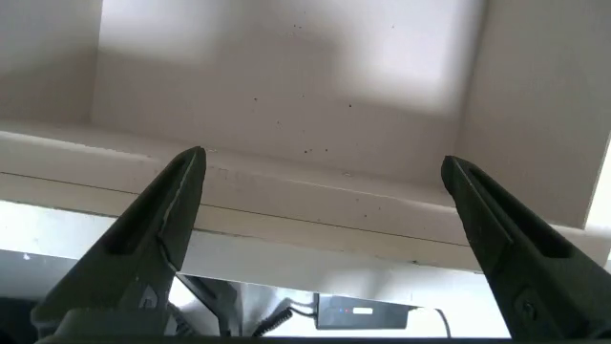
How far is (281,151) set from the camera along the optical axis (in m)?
0.286

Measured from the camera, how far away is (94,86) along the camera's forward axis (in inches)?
10.45

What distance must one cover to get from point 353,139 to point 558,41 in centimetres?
15.5

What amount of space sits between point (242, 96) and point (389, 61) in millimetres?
132

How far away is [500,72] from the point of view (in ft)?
0.789

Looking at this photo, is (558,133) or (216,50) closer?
(558,133)

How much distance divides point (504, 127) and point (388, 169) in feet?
0.323

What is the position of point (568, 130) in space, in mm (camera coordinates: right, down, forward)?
(149, -23, 176)

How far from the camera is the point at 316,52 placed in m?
0.270

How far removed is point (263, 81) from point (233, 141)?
60 millimetres

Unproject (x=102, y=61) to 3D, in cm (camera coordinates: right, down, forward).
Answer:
(-17.1, -9.3, 26.4)

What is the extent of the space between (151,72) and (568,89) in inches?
11.82

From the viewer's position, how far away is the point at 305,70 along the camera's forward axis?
27.3cm

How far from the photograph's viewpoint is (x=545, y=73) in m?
0.198

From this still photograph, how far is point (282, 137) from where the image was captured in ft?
0.932

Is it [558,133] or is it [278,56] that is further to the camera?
[278,56]

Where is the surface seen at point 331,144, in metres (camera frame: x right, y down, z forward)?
(0.025, -0.025, 0.287)

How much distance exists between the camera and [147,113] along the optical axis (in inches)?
10.84

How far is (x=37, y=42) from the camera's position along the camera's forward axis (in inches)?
8.10

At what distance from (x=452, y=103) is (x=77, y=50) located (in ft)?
1.028

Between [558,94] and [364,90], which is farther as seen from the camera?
[364,90]
